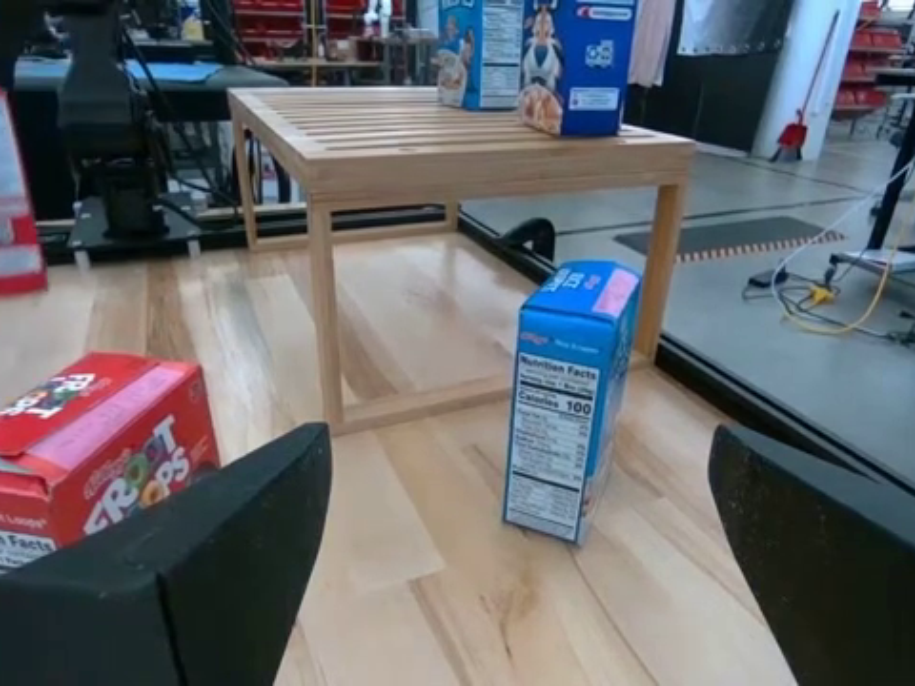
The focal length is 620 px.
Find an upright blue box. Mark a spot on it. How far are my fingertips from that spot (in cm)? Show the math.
Where the fingertips would meet: at (524, 456), depth ≈ 10.9 cm
Upright blue box: at (574, 399), depth ≈ 27.1 cm
Ahead = object depth - fingertip depth = 27.1 - 10.9 = 16.2 cm
Right of the fingertips ≈ 3.8 cm
Down from the fingertips ≈ 0.3 cm
Total distance = √(ahead² + right² + down²) = √(16.2² + 3.8² + 0.3²) = 16.6 cm
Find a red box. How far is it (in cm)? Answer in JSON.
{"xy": [60, 458], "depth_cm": 16.2}
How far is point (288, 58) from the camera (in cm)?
408.1
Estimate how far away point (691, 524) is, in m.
0.319
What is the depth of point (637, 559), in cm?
29.6
